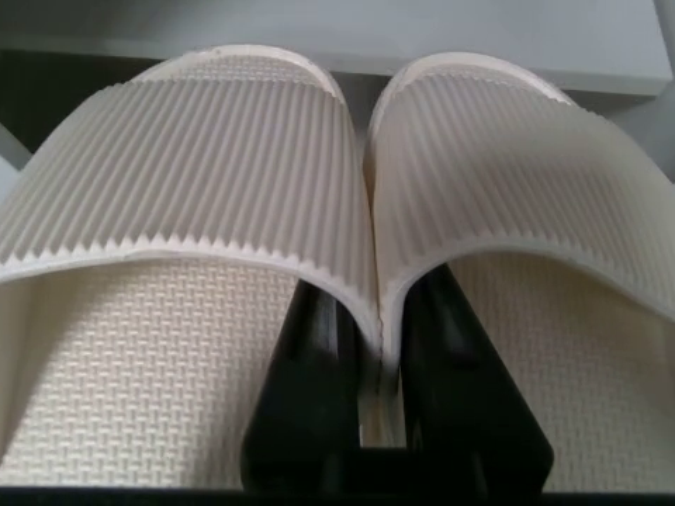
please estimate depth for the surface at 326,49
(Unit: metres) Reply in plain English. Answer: From the viewpoint of this photo, the surface at 326,49 is 0.218 meters away.
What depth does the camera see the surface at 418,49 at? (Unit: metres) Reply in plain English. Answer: The camera is separated from the surface at 418,49 by 0.219 meters.
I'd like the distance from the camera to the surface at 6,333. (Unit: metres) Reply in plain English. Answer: The surface at 6,333 sits 0.116 meters from the camera.
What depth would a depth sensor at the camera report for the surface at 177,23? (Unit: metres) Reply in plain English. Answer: Measured from the camera, the surface at 177,23 is 0.230 meters away.
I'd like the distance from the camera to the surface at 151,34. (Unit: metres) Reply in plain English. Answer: Seen from the camera, the surface at 151,34 lies at a depth of 0.230 meters.
